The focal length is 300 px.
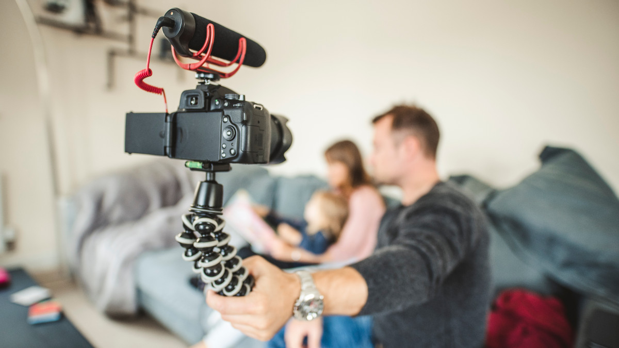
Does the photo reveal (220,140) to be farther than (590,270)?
No

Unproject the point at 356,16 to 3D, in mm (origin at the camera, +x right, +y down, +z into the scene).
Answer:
(316, -1068, 2023)

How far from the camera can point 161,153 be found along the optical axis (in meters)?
0.42

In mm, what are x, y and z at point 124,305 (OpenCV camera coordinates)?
(-1027, 733, 1660)

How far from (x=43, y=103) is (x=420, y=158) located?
215cm

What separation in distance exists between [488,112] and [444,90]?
0.88 feet

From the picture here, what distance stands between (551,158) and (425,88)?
757 mm

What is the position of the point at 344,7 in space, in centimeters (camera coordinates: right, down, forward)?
(24, -114, 205)

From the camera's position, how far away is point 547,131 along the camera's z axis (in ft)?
4.86

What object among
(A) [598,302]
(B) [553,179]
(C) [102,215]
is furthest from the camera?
(C) [102,215]

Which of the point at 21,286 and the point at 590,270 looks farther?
the point at 21,286

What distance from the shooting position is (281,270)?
48cm

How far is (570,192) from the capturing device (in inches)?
44.2

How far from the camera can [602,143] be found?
137 centimetres

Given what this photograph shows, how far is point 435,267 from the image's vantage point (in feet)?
1.97

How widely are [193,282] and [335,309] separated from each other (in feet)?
3.50

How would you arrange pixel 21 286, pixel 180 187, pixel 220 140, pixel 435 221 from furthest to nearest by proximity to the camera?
pixel 180 187 > pixel 21 286 > pixel 435 221 > pixel 220 140

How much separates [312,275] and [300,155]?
76.9 inches

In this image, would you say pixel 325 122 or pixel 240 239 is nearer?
pixel 240 239

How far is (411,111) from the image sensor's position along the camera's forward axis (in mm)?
1073

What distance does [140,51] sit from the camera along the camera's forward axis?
6.50 ft

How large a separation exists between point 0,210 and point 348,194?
1951 mm

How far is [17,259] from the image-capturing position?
185 centimetres
